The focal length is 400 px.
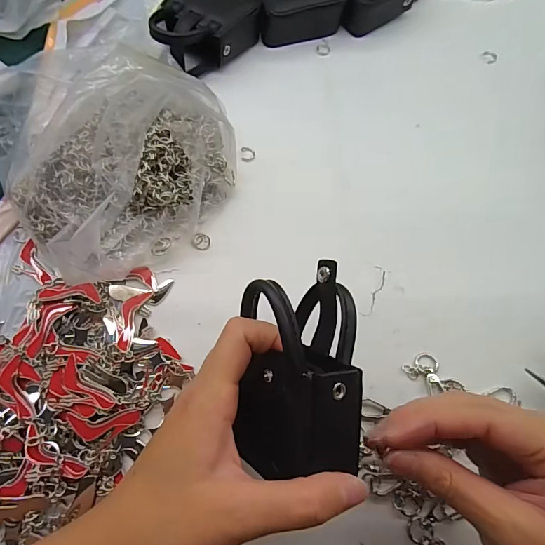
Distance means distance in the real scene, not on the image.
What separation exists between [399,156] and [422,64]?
4.01 inches

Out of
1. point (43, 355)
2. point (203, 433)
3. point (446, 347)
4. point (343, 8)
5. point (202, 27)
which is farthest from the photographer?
point (343, 8)

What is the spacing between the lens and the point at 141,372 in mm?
266

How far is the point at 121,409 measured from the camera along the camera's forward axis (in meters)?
0.252

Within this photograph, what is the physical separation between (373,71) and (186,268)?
25.2cm

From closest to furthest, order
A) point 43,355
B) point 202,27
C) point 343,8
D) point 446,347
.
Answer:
point 43,355
point 446,347
point 202,27
point 343,8

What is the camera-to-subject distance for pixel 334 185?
0.336 m

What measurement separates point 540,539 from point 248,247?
0.235 metres

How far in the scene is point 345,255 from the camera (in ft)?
1.020

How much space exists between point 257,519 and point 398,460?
2.81 inches

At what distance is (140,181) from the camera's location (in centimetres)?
29.0

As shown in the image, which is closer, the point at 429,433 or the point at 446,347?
the point at 429,433

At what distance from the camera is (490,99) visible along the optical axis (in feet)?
1.241

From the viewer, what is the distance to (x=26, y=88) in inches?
13.05

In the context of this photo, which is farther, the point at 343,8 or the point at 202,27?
the point at 343,8

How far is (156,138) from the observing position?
0.311 meters

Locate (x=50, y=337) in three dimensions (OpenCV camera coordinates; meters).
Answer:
(-0.159, 0.047, 0.267)

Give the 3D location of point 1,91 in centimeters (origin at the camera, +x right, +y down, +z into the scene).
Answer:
(-21.4, -14.2, 30.6)

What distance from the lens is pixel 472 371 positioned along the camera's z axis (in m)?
0.286

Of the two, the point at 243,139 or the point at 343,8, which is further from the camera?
the point at 343,8

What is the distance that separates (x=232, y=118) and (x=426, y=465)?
0.970 ft

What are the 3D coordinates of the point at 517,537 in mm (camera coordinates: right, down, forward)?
(100, 109, 163)

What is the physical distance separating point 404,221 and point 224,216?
0.144 meters
